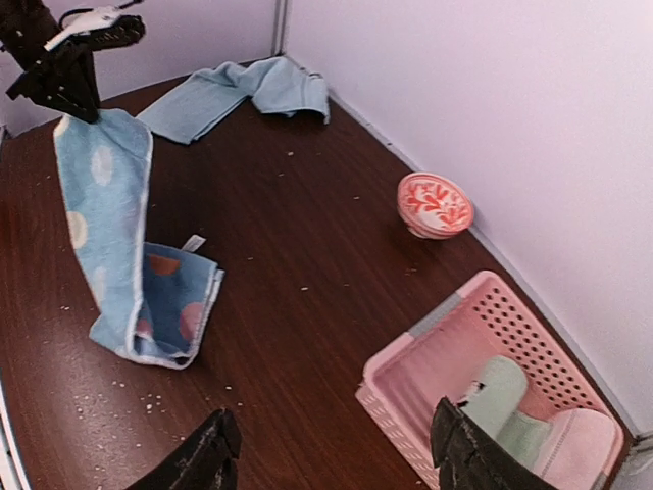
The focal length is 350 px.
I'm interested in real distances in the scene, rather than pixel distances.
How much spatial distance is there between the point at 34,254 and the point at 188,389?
31.0 centimetres

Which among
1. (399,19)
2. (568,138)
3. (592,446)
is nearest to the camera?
(592,446)

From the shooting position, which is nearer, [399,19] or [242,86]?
[399,19]

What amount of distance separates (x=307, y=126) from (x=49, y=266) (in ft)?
1.621

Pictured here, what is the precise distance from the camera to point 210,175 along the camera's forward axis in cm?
50.6

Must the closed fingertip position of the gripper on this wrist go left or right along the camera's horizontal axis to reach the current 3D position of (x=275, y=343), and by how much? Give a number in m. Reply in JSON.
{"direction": "left", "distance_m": 0.064}

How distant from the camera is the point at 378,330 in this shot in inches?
15.93

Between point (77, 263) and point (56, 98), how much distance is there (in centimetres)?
22.2

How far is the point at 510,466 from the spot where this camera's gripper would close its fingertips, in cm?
5.2

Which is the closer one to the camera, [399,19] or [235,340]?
[235,340]

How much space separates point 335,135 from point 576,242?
44.7 centimetres

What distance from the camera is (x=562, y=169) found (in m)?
0.394

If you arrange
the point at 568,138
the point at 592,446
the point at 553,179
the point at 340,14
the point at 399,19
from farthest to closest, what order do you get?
the point at 340,14, the point at 399,19, the point at 553,179, the point at 568,138, the point at 592,446

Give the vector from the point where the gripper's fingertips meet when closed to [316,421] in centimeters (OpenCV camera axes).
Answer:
(-1.7, 13.2, 23.8)

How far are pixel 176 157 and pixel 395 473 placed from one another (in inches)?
21.37

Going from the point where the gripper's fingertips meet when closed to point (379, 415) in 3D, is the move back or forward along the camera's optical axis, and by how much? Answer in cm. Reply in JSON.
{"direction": "forward", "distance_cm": 22.0}

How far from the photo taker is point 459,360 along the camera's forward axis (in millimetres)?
391

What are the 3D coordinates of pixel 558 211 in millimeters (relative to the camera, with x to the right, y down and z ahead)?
(325, -45, 420)

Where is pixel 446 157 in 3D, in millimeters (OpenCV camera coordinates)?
(197, -146, 558)

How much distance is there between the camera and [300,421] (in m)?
0.328

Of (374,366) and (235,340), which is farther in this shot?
(235,340)

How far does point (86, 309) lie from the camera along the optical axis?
0.346 m

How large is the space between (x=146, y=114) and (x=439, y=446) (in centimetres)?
68.2

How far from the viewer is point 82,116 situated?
0.952 feet

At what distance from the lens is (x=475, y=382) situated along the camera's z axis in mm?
341

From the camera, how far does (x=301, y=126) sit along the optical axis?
61.5cm

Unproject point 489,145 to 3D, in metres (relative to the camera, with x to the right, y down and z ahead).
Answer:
(0.242, -0.150, 0.480)
